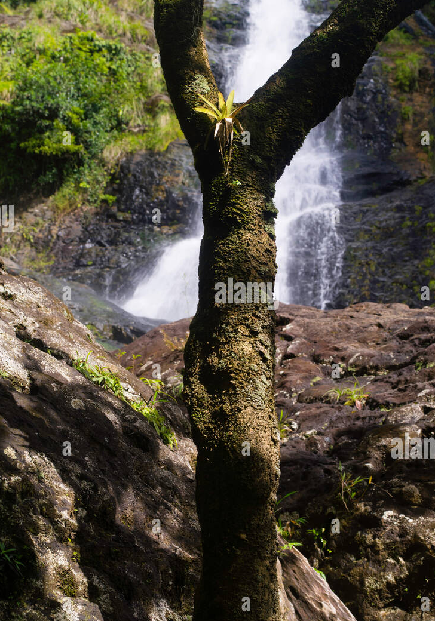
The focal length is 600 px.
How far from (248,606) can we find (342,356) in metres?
3.82

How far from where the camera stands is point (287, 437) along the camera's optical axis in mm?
4656

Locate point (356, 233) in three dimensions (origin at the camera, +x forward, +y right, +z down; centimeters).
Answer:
(1207, 283, -157)

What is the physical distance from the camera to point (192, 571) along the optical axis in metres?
3.03

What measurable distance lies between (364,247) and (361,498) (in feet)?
28.4

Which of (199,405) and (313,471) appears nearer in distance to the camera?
(199,405)

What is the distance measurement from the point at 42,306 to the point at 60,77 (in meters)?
11.5

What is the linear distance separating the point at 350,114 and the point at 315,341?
1030 cm

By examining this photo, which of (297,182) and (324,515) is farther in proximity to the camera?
(297,182)

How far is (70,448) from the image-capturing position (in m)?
3.14

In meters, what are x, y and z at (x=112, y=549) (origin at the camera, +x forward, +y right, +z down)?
(2.79, -0.49, 1.12)

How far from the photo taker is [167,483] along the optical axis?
12.0 feet

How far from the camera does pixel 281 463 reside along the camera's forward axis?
4372mm

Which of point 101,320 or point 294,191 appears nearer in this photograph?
point 101,320

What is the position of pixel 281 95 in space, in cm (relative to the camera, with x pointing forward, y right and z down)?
(283, 30, -101)

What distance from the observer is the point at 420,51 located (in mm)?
15842

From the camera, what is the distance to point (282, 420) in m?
4.86

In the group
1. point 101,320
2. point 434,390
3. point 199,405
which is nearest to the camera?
point 199,405

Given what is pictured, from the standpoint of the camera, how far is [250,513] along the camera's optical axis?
218 cm

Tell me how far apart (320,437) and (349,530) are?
942 mm

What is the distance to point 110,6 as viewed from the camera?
1810 cm

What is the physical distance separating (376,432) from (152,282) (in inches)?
337

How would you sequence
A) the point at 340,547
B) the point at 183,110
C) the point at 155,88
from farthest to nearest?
1. the point at 155,88
2. the point at 340,547
3. the point at 183,110
